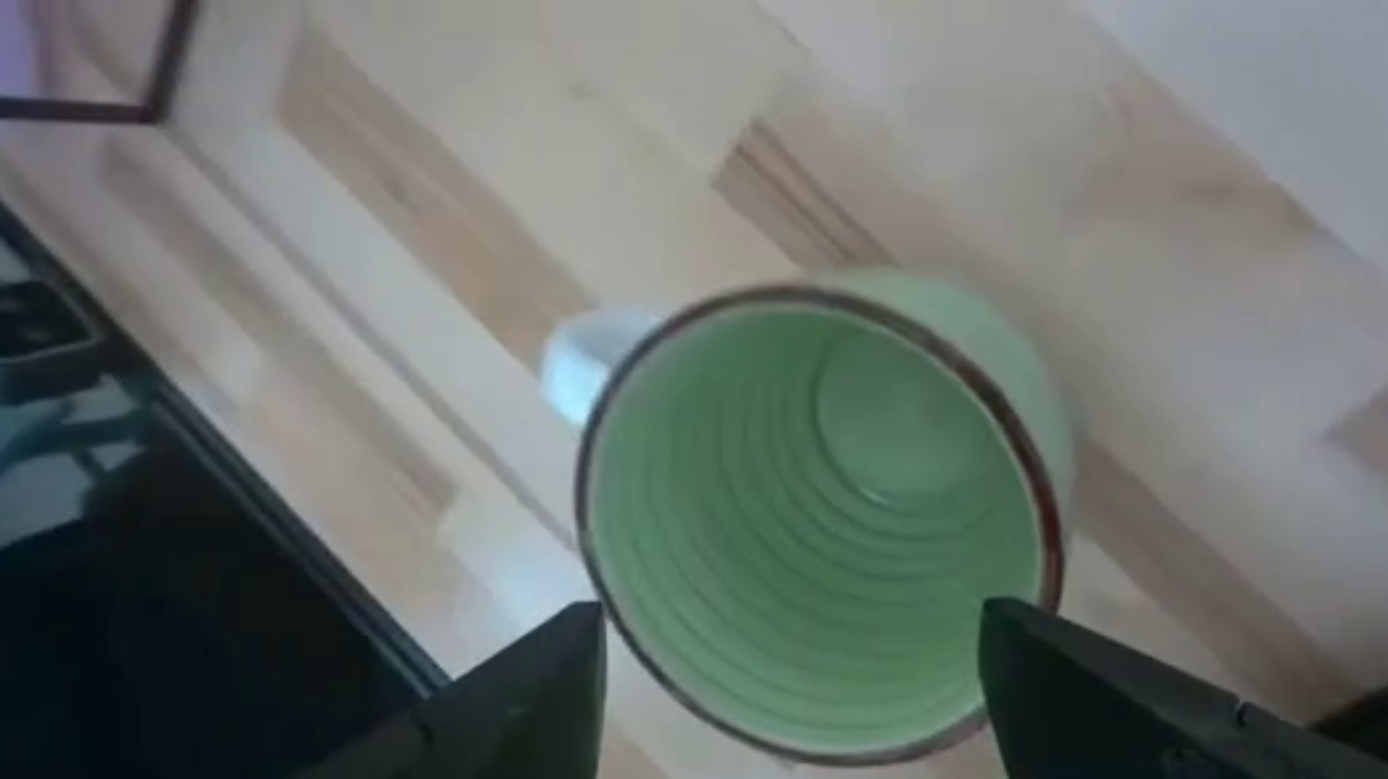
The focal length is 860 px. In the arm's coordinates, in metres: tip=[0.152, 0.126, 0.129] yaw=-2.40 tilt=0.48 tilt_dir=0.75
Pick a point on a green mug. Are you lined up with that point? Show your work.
Green mug: pixel (909, 491)
Spot straight below the gripper: (972, 416)
Offset right in the image: about -0.012 m
Offset up in the image: about -0.020 m
Image right, in the arm's axes = (cos(yaw), sin(yaw)) = (cos(-2.40), sin(-2.40)) = (-0.737, -0.675)
Image up, in the arm's axes = (-sin(yaw), cos(yaw)) = (0.675, -0.737)
Move = offset right * image right + offset up * image up = -0.012 * (-0.737, -0.675) + (-0.020) * (0.675, -0.737) = (-0.005, 0.023) m
New position = tip + move = (0.152, 0.126) + (-0.005, 0.023) = (0.147, 0.149) m
Length of the move = sqrt((-0.005)^2 + 0.023^2) = 0.024 m
Lined up (within 0.02 m)? 0.024 >= 0.02, so no
